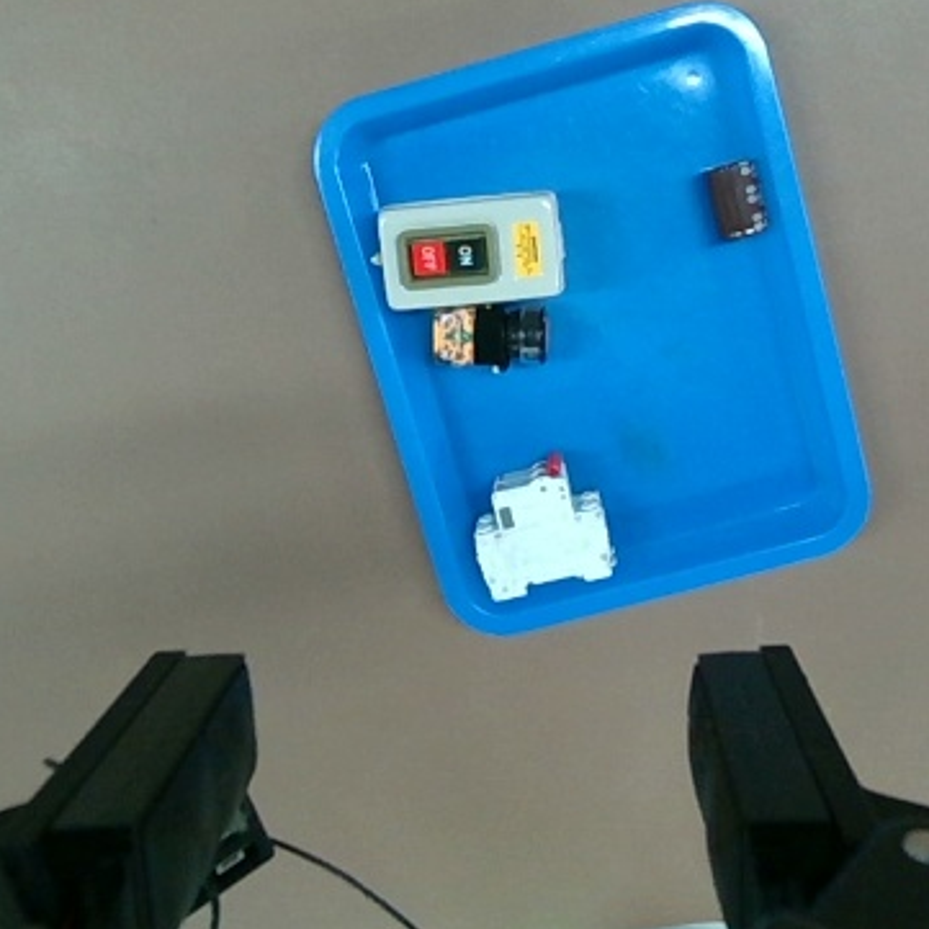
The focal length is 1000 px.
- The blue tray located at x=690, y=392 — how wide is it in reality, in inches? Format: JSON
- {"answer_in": 10.3}
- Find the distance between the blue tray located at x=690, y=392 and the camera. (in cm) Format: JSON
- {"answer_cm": 61.1}
